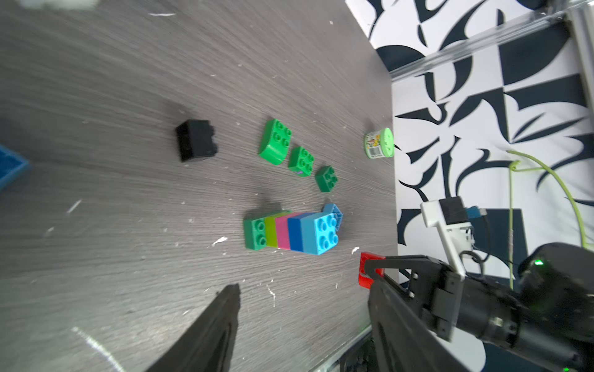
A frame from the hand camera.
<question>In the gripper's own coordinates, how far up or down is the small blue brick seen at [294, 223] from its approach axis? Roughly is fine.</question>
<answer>down 0.05 m</answer>
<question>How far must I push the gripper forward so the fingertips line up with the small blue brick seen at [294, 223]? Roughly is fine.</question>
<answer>0.11 m</answer>
